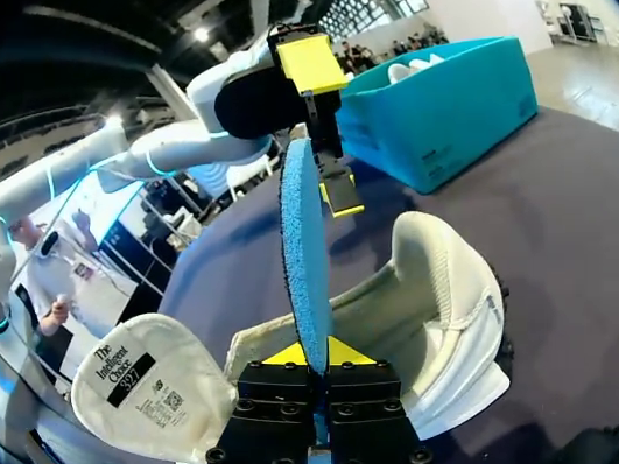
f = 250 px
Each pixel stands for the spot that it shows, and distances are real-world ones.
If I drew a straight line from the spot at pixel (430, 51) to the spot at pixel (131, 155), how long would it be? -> approx. 684 millimeters
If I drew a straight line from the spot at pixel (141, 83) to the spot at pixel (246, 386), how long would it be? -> approx. 7903 millimeters
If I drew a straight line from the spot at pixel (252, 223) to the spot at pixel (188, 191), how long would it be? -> approx. 4786 millimeters
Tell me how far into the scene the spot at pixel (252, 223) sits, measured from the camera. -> approx. 567 millimeters
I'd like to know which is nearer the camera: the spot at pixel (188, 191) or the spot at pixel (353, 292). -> the spot at pixel (353, 292)
